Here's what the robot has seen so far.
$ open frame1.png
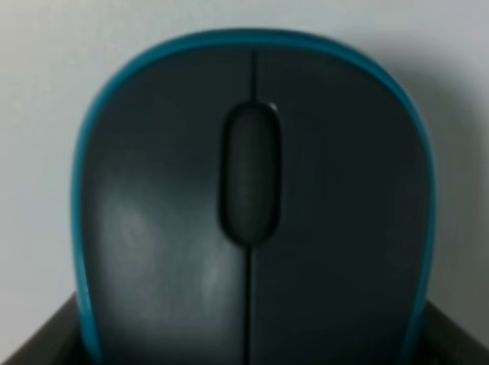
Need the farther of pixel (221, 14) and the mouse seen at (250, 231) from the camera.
pixel (221, 14)
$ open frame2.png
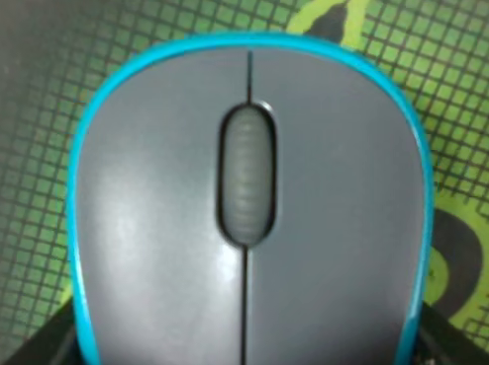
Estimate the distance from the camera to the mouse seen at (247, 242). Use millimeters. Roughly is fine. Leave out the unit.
99
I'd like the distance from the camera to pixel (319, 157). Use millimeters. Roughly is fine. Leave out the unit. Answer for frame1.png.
96
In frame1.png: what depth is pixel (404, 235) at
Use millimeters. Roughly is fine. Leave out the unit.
98
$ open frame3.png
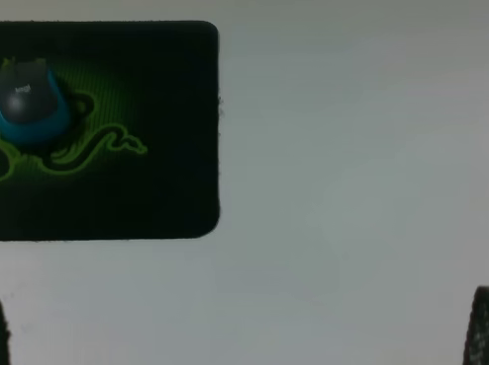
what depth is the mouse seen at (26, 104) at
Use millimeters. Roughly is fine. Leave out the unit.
447
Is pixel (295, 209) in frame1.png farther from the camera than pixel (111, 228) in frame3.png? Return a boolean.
False
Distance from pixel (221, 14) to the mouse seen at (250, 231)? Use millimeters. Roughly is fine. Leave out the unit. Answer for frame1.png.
69
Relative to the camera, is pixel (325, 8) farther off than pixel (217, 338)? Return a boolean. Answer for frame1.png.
True
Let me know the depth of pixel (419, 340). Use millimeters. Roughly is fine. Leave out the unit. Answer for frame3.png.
385
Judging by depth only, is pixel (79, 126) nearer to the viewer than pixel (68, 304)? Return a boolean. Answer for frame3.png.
False
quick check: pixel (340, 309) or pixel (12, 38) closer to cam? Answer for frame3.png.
pixel (340, 309)
